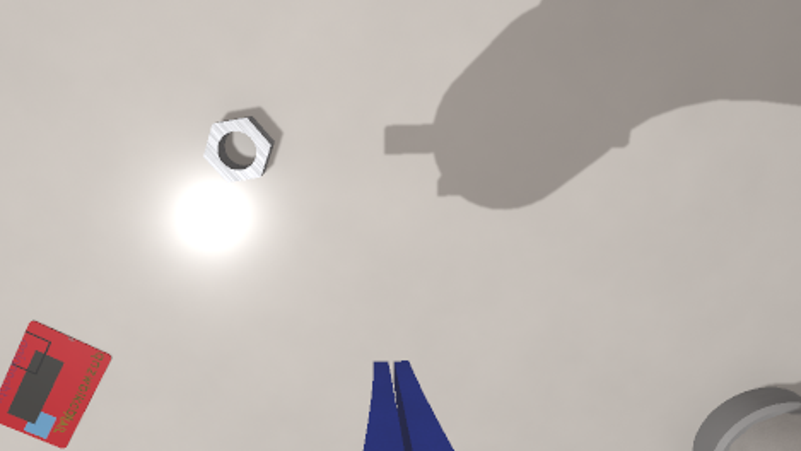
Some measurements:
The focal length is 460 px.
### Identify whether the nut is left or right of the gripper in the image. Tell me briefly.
The answer is left.

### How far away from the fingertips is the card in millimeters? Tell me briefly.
About 265 mm.

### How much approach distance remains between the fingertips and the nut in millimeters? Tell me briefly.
Something like 116 mm.

